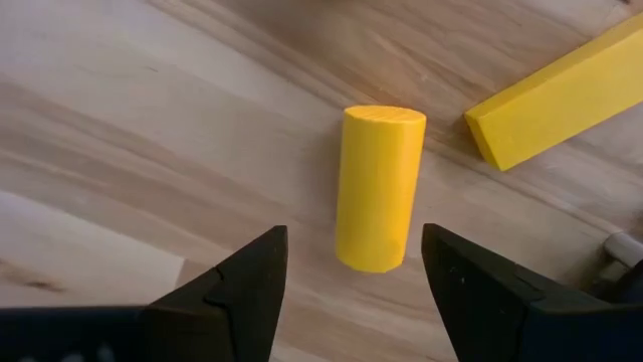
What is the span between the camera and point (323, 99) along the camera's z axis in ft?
0.435

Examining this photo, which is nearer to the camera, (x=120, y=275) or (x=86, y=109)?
(x=86, y=109)

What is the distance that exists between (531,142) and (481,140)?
0.017 meters

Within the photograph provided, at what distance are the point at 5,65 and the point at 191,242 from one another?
0.340 ft

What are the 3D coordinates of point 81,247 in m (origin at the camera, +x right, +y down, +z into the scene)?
(-0.124, 0.033, 0.163)

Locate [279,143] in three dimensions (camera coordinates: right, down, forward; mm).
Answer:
(-21, -17, 140)

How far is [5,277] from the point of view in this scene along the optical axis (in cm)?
17.1

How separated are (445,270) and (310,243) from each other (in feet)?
0.265

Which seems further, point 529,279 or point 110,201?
point 110,201

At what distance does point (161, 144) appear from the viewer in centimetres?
14.2

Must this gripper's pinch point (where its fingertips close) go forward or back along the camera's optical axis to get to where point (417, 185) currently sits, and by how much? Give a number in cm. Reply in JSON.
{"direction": "forward", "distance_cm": 3.6}

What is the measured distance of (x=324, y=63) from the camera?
12.8 centimetres

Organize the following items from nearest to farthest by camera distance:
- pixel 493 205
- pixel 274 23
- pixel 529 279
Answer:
1. pixel 529 279
2. pixel 274 23
3. pixel 493 205

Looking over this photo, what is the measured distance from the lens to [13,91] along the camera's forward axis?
5.31 inches

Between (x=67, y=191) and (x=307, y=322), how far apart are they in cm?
13.5

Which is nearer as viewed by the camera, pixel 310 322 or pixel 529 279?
pixel 529 279

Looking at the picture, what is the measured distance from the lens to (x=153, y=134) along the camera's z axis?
0.460ft

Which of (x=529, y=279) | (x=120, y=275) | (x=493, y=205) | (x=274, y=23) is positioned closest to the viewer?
(x=529, y=279)

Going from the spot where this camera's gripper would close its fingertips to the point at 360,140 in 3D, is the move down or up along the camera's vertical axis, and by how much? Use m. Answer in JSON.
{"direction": "up", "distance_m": 0.033}

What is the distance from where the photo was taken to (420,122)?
0.358 ft

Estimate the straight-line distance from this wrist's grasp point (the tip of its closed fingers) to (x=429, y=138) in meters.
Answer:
0.057

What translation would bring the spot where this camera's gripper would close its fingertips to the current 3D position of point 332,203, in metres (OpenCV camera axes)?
(-0.009, -0.009, 0.041)

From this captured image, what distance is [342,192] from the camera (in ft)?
0.405

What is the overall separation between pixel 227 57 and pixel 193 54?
0.044 ft

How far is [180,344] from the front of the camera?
1.75 inches

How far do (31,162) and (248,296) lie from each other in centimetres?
14.5

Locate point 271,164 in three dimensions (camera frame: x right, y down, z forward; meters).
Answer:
(-0.025, -0.008, 0.144)
